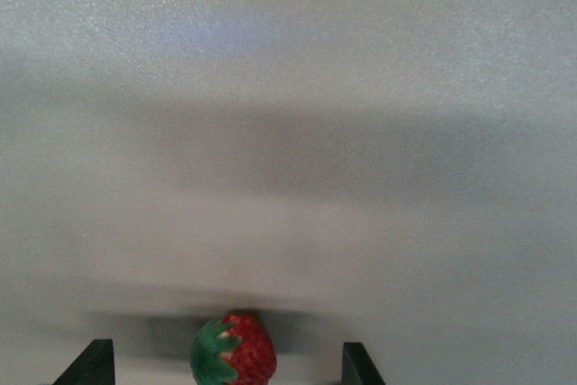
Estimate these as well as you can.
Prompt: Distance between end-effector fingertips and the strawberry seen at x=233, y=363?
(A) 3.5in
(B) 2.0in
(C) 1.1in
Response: (C) 1.1in

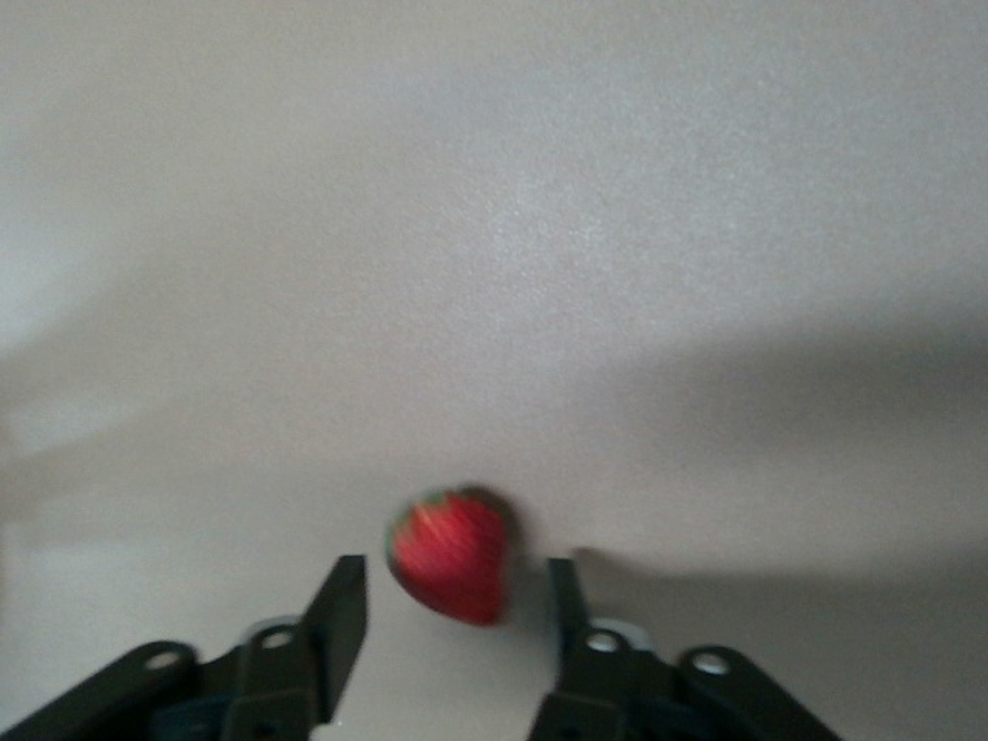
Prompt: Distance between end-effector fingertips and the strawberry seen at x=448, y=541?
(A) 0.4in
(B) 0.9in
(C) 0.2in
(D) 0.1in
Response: (B) 0.9in

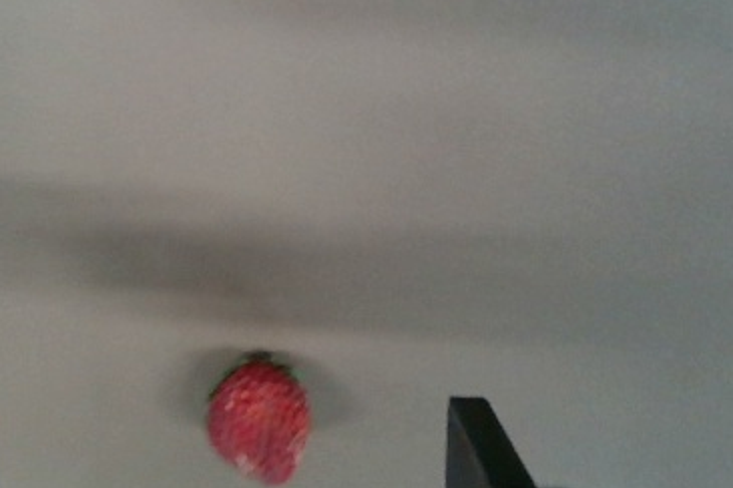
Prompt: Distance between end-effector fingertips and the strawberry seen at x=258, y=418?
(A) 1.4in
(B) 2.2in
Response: (B) 2.2in

